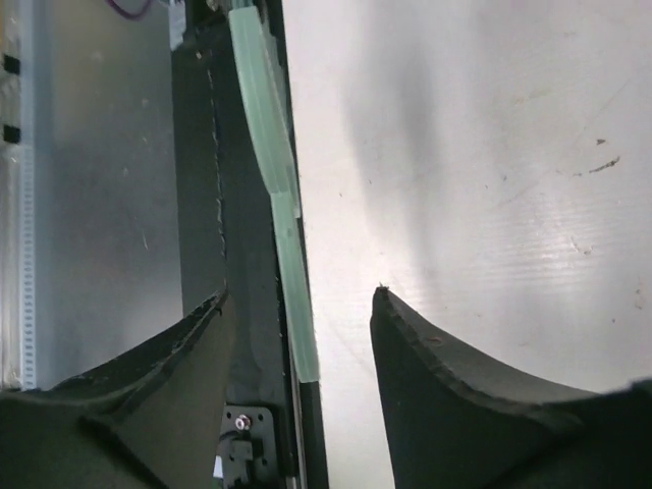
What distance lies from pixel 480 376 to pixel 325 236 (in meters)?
0.314

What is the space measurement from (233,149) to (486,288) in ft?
0.935

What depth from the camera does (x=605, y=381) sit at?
280mm

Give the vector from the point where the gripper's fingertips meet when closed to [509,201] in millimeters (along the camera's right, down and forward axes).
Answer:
(138, -50, 168)

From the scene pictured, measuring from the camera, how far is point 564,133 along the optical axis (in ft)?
0.993

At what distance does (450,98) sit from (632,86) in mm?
114

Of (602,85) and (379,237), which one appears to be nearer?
(602,85)

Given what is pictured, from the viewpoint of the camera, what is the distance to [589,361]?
0.285 metres

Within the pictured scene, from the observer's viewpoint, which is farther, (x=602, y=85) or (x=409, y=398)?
(x=602, y=85)

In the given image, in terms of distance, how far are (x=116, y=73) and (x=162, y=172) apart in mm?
177

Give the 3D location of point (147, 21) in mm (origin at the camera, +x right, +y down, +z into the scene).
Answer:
(-228, -283, 547)

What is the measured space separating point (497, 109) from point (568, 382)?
19.4 cm

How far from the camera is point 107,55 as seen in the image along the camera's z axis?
1.923ft

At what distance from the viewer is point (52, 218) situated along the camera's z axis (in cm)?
63.4

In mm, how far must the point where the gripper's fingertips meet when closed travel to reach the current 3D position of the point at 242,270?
300

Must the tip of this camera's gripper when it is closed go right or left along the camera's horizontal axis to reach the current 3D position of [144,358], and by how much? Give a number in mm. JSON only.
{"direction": "left", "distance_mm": 28}

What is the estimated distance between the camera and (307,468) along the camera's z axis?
387 mm

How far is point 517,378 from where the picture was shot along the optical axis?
0.080m

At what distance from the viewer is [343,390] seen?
0.371 m

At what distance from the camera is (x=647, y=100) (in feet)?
0.922

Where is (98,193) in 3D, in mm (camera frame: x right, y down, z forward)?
(-307, -69, 577)

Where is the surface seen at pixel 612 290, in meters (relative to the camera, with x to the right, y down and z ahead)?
(0.180, 0.029, 0.282)

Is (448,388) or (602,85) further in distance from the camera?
(602,85)

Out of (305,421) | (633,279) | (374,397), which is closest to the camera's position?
(633,279)

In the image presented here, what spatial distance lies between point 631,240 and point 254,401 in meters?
0.333

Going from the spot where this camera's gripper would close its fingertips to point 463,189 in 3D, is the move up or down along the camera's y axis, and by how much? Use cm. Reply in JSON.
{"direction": "up", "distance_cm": 6.0}

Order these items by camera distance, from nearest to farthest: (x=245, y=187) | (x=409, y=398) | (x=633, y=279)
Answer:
(x=409, y=398) < (x=633, y=279) < (x=245, y=187)
